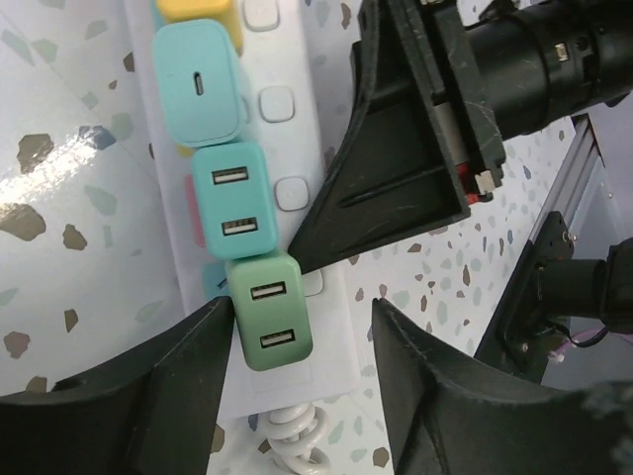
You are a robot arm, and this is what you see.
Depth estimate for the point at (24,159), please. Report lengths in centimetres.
Depth: 16.4 cm.
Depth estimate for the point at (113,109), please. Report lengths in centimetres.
Depth: 18.6 cm.
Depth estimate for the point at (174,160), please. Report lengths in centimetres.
Depth: 17.0 cm.
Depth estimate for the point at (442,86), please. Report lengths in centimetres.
Depth: 15.4 cm.
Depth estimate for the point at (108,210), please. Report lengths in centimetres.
Depth: 18.3 cm.
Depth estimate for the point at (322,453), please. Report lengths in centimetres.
Depth: 23.7 cm.
